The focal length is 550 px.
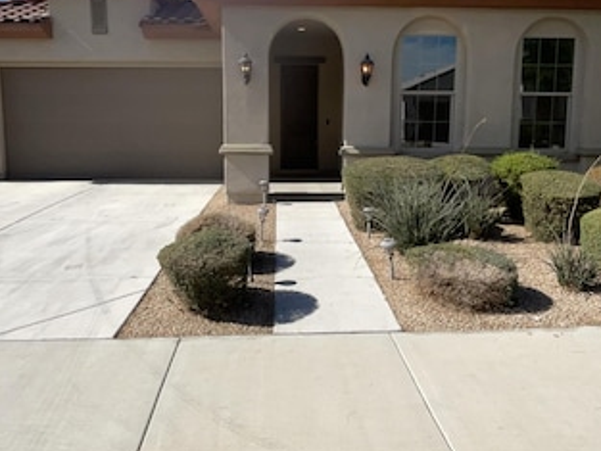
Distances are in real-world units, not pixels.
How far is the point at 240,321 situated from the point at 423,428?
79.5 inches

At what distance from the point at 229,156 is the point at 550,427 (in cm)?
769

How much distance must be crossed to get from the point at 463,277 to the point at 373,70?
18.8 feet

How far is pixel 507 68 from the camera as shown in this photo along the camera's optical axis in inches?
387

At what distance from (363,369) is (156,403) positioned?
4.65 feet

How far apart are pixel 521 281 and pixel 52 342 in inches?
174

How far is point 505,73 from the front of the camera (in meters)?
9.85

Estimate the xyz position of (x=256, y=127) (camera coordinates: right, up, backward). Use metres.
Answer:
(-0.82, 1.82, -10.00)

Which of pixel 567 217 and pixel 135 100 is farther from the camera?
pixel 135 100

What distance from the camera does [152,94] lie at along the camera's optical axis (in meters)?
13.5

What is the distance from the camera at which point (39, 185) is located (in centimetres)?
1296

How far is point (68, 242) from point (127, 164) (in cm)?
671

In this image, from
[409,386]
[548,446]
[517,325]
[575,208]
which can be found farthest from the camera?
[575,208]

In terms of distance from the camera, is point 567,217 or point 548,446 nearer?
point 548,446

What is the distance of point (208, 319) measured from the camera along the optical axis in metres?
4.87

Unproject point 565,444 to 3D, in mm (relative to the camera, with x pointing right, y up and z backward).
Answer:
(1422, -1162, -3096)

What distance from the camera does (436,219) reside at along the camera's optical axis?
6.61 m

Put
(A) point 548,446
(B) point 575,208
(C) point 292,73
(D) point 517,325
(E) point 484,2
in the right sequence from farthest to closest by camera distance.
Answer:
(C) point 292,73 > (E) point 484,2 > (B) point 575,208 > (D) point 517,325 > (A) point 548,446

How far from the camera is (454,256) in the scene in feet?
17.2

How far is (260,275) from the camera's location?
6069 mm

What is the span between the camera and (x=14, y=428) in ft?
10.5

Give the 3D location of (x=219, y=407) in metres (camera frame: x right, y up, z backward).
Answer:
(-0.49, -1.09, -3.45)

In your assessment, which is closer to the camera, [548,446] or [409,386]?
[548,446]
